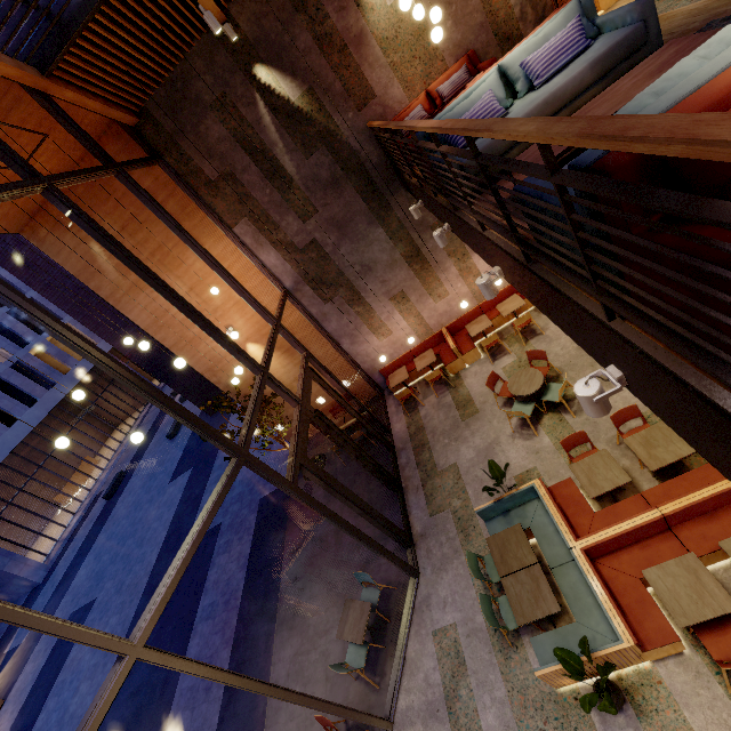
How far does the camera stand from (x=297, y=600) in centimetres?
874

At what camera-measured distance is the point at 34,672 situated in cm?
1514

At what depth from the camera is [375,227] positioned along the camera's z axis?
30.7 feet

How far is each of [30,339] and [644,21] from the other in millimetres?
37746

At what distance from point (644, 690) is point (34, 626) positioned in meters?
6.73

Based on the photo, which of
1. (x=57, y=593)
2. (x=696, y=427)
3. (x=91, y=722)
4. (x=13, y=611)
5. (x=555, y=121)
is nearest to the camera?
(x=555, y=121)

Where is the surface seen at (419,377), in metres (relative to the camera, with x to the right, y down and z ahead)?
(1.71, 0.38, 11.53)

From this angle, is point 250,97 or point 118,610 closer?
point 250,97

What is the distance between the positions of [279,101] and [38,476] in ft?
123

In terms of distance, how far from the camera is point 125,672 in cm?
358

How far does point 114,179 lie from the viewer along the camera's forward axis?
8328mm

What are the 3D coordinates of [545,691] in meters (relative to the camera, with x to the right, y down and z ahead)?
(2.50, 4.53, 5.07)

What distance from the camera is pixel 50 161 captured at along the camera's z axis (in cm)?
756

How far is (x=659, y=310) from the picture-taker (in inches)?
66.8

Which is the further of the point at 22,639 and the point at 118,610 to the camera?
the point at 22,639

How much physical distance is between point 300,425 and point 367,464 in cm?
221

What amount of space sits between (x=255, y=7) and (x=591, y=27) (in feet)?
20.5

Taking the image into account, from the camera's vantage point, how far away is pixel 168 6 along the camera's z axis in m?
6.19

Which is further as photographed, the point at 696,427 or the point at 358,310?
the point at 358,310

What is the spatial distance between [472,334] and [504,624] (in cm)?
659

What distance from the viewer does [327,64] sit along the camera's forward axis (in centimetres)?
750

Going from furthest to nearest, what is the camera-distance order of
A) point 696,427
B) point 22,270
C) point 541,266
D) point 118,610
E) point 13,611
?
1. point 22,270
2. point 118,610
3. point 13,611
4. point 541,266
5. point 696,427

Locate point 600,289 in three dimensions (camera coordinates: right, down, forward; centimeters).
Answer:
(121, -39, 189)
